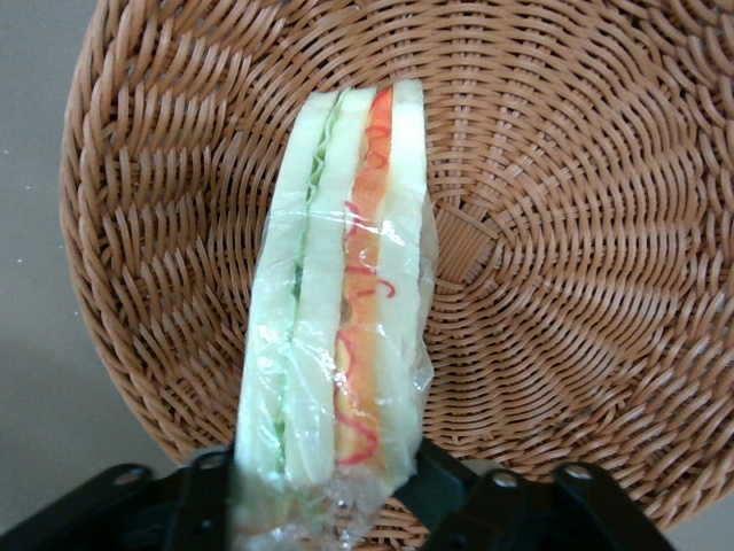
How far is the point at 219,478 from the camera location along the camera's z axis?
0.110m

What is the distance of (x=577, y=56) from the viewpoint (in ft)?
0.570

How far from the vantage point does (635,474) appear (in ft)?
0.644

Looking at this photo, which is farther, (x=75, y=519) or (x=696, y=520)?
(x=696, y=520)

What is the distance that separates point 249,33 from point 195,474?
0.501 ft

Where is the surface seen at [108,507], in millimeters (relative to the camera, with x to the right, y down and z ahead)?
(-58, 50, 98)

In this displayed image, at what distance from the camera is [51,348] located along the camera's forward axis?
0.236m

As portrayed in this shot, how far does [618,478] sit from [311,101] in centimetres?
20.5

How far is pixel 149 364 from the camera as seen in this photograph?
0.605 ft

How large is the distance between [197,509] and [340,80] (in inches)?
6.29

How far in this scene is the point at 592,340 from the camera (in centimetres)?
20.9

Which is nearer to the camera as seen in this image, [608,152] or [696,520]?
[608,152]

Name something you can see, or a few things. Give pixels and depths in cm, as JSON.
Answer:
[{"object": "sandwich", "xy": [338, 333], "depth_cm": 11.0}]

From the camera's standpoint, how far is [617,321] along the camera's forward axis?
205 mm

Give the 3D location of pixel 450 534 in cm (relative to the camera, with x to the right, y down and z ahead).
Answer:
(1.5, 4.9, 8.5)

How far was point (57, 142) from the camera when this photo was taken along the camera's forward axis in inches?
8.02

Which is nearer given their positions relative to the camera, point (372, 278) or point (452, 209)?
point (372, 278)

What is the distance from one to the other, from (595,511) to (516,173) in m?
0.135
